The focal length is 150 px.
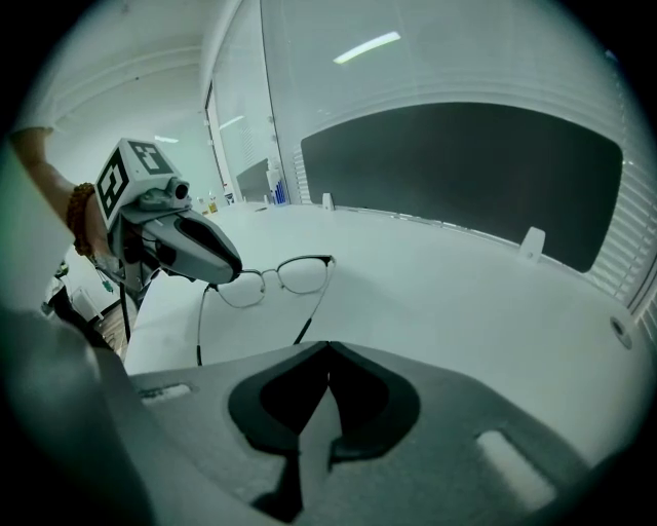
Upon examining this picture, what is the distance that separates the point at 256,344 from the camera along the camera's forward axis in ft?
0.445

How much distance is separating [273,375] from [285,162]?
79.7cm

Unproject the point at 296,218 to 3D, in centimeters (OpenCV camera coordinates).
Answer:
(-11.4, -14.8, 50.3)

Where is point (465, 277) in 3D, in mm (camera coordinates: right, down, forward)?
(179, 21, 166)

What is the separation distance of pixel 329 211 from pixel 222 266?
43.3cm

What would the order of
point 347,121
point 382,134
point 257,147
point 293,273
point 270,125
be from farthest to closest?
point 257,147
point 270,125
point 347,121
point 382,134
point 293,273

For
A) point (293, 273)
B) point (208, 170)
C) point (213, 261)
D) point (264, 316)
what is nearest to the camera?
point (213, 261)

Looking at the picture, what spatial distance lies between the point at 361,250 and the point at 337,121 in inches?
16.55

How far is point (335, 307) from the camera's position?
0.166 metres

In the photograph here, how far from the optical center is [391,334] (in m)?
0.128

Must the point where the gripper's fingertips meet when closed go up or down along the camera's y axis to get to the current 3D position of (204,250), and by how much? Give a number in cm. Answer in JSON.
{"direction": "up", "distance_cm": 6.6}

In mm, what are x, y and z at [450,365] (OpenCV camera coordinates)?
(96, 83, 92)

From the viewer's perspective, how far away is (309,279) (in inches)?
8.42

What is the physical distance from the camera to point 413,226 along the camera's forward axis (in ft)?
1.045

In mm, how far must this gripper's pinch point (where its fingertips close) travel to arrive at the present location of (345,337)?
38

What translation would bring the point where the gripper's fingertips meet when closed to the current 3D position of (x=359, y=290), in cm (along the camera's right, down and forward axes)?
(4.3, -2.0, 7.6)

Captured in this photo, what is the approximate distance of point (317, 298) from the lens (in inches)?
7.15

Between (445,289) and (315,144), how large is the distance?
0.537m

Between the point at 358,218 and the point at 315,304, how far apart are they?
0.986 ft

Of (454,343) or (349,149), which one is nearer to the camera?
(454,343)

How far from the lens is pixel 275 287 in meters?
0.209

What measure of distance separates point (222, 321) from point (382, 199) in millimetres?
420

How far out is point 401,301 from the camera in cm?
15.8

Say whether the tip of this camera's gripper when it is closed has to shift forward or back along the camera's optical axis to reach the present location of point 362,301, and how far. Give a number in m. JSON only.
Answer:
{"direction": "forward", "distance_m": 0.060}

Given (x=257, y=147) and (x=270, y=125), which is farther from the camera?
(x=257, y=147)

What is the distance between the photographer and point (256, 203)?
39.80 inches

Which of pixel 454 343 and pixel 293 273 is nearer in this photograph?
pixel 454 343
